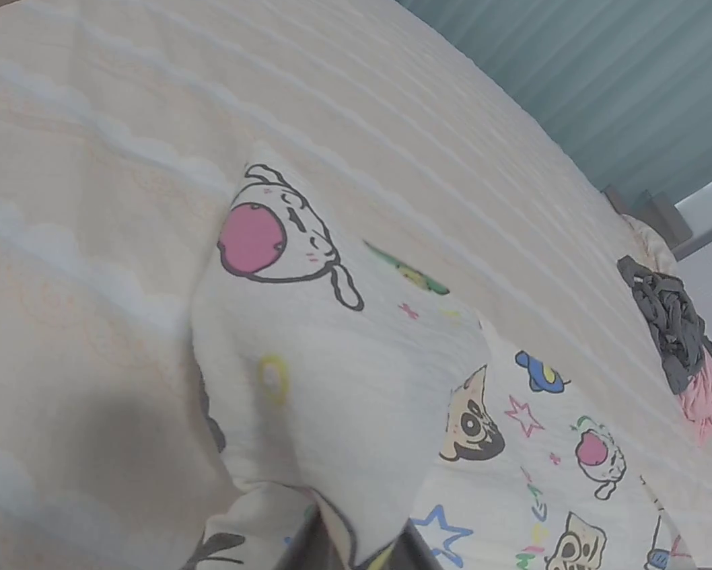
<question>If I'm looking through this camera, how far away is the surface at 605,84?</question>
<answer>116.6 cm</answer>
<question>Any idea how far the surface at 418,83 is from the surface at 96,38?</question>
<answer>40.0 cm</answer>
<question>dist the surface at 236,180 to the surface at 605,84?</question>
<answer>167.8 cm</answer>
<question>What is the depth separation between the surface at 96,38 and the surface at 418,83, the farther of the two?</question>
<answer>28.3 cm</answer>
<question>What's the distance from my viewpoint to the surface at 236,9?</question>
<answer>29.5 cm</answer>
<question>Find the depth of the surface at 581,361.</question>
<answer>30.4 cm</answer>
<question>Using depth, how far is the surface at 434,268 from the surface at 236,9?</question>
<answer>32.7 cm</answer>
